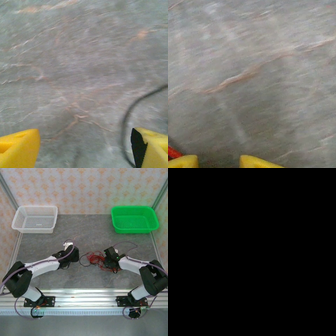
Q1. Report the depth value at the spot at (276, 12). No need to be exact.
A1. Seen from the camera, the spot at (276, 12) lies at a depth of 9 centimeters.

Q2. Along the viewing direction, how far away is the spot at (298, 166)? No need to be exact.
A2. From the viewpoint of this photo, the spot at (298, 166) is 10 centimeters away.

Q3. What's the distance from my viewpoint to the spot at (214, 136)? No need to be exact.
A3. Seen from the camera, the spot at (214, 136) lies at a depth of 9 centimeters.

